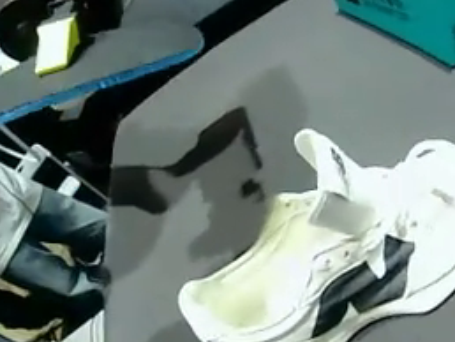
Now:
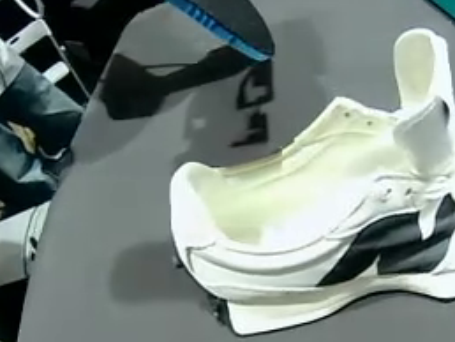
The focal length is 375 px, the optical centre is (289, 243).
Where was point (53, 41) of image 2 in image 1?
[56, 160]
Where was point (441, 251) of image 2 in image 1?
[402, 279]
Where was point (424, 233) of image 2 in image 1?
[378, 274]
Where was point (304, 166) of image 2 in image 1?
[275, 250]
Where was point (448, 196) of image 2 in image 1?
[388, 237]
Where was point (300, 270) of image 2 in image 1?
[294, 331]
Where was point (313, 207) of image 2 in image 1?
[287, 283]
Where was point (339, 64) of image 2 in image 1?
[299, 122]
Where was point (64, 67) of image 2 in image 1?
[74, 180]
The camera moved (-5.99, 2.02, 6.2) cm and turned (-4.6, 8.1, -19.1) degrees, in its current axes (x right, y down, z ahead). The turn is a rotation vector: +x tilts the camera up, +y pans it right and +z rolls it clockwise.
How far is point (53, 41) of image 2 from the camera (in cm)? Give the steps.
In image 1: (56, 160)
Lens distortion: too large to triangulate
Estimated depth ~ 163.0 cm
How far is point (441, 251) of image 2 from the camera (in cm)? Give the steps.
In image 1: (402, 279)
Lens distortion: too large to triangulate
Estimated depth ~ 22.7 cm
